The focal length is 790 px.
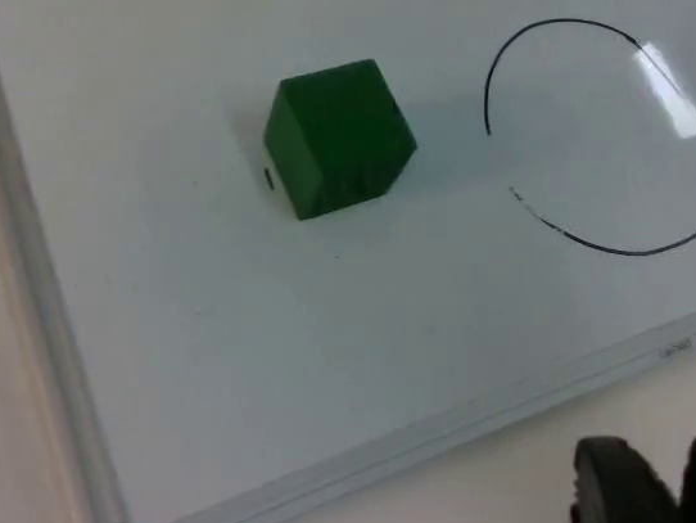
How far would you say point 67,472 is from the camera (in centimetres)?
31.7

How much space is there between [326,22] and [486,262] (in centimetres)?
16.1

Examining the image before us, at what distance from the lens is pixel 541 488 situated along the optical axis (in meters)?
0.36

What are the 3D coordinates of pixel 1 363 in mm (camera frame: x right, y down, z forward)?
(-144, 42, 330)

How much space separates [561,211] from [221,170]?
18.3 cm

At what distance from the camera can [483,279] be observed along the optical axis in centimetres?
40.0

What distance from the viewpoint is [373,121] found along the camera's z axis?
0.35 m

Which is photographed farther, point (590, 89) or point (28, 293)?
point (590, 89)

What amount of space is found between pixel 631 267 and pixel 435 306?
0.12 metres

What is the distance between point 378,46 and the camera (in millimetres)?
443

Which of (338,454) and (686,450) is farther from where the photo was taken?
(686,450)

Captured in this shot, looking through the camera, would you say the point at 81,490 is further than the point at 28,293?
No

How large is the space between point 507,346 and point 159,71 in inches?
8.77

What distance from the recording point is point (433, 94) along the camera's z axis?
0.44 m

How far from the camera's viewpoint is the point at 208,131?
0.40 m

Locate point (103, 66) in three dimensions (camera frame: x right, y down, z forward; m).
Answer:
(-0.121, -0.097, 0.397)

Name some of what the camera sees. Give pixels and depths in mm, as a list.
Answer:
- green cube (340,139): 348 mm
- circle (604,135): 456 mm

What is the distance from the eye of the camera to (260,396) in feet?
1.14
